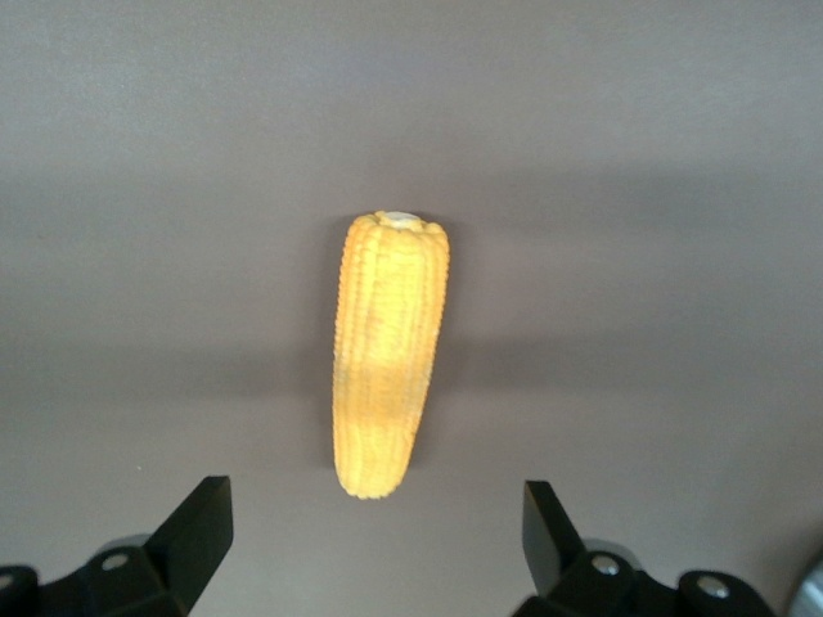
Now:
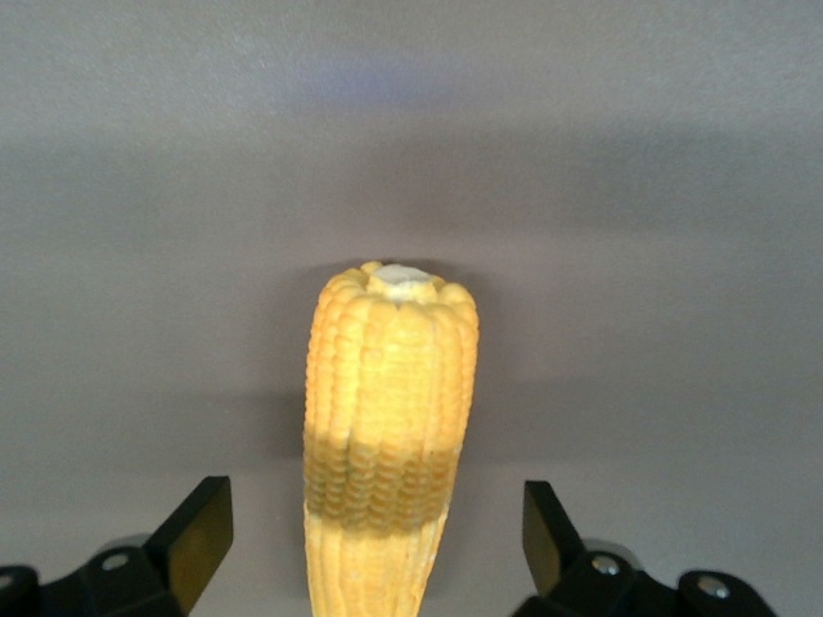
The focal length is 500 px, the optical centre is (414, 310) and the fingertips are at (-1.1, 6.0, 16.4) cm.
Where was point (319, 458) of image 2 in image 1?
[347, 333]
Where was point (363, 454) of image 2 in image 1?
[376, 325]
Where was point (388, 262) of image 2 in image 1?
[392, 210]
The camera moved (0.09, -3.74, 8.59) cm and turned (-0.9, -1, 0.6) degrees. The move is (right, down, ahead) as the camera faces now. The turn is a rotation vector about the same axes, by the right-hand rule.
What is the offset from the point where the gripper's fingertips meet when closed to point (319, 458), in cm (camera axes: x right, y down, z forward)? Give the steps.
In image 1: (347, 333)
Lens distortion: small
Without the rotation = (347, 333) rotated by (0.9, 1, -0.6) degrees = (356, 326)
Shift in y = 326 − 458 = -132 px
Pixels from centre = 326 − 310 = 16 px
Depth = (focal length × move down − pixels from centre × move ahead) ÷ shift = (500 × (-3.74) − 16 × 8.59) ÷ (-132) = (-1870 − 137.44) ÷ (-132) = -2007.44 ÷ (-132) = 15.2 cm
Right of the camera = (x − centre x) × depth ÷ focal length = (319 − 414) × 15.2 ÷ 500 = -2.9 cm
Down from the camera = (y − centre y) × depth ÷ focal length = (458 − 310) × 15.2 ÷ 500 = 4.5 cm
From the fingertips = (right, down, depth) − fingertips = (-2.9, 4.5, 15.2) − (-1.1, 6.0, 16.4) = (-1.8, -1.5, -1.2) cm
Between the fingers? maybe
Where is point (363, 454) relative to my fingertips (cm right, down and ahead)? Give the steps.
In image 1: (376, 325)
Lens distortion: small
Without the rotation = (376, 325) rotated by (0.9, 1, -0.6) degrees = (385, 317)
Shift in y = 317 − 454 = -137 px
Pixels from centre = 317 − 310 = 7 px
Depth = (focal length × move down − pixels from centre × move ahead) ÷ shift = (500 × (-3.74) − 7 × 8.59) ÷ (-137) = (-1870 − 60.13) ÷ (-137) = -1930.13 ÷ (-137) = 14.1 cm
Right of the camera = (x − centre x) × depth ÷ focal length = (363 − 414) × 14.1 ÷ 500 = -1.4 cm
Down from the camera = (y − centre y) × depth ÷ focal length = (454 − 310) × 14.1 ÷ 500 = 4.1 cm
From the fingertips = (right, down, depth) − fingertips = (-1.4, 4.1, 14.1) − (-1.1, 6.0, 16.4) = (-0.3, -1.9, -2.3) cm
Between the fingers? no
